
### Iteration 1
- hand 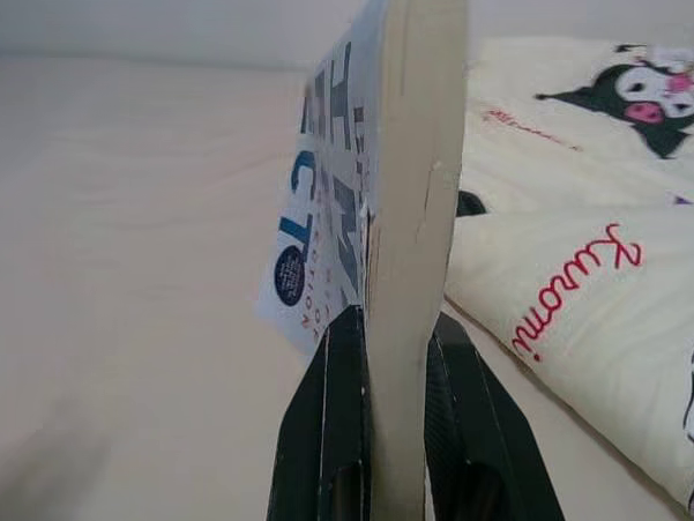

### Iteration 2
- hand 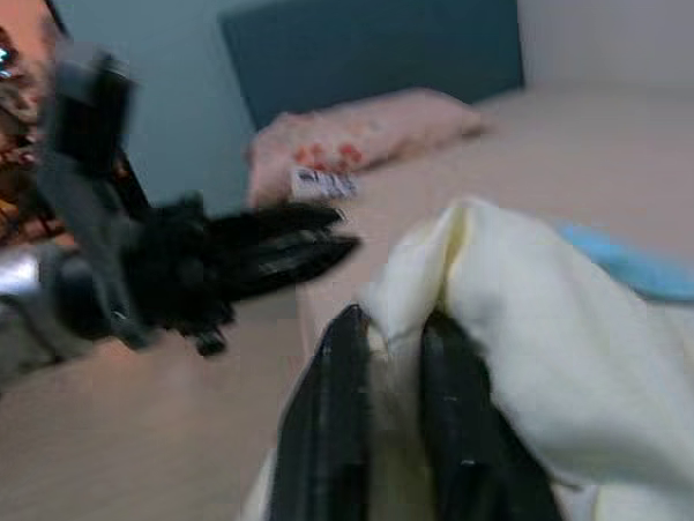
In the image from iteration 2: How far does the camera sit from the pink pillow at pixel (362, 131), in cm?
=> Around 101.5 cm.
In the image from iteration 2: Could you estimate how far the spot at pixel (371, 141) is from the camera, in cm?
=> Roughly 100.6 cm.
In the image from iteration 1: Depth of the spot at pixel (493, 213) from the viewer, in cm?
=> The depth is 50.5 cm.
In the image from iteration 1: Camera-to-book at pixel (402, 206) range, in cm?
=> Maybe 7.7 cm.
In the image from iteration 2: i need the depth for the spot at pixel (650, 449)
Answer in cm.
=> It's about 6.4 cm away.
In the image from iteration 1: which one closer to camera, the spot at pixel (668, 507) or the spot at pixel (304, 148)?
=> That's the spot at pixel (304, 148).
